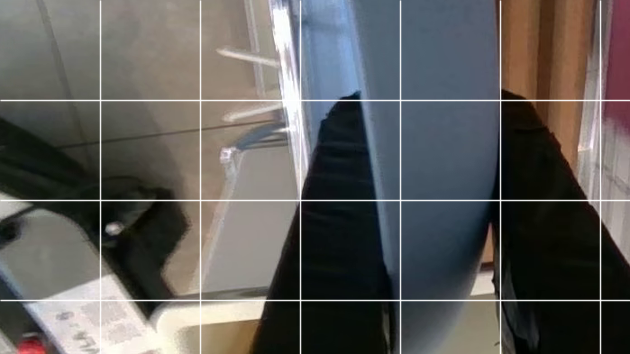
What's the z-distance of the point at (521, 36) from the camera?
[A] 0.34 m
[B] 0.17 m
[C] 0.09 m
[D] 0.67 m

[B]

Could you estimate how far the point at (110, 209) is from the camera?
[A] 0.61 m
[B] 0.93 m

[A]

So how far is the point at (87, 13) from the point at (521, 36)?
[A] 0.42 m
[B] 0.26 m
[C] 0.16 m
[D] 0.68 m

[D]

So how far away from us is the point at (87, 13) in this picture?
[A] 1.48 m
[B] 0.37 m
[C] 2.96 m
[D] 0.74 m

[D]

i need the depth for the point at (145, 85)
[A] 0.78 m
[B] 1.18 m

[A]

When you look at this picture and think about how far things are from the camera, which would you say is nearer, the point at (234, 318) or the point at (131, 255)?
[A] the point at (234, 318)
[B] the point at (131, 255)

[A]

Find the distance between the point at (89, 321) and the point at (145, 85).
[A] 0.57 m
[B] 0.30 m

[B]

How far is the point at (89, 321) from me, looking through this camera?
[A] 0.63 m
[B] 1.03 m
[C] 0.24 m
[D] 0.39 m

[A]

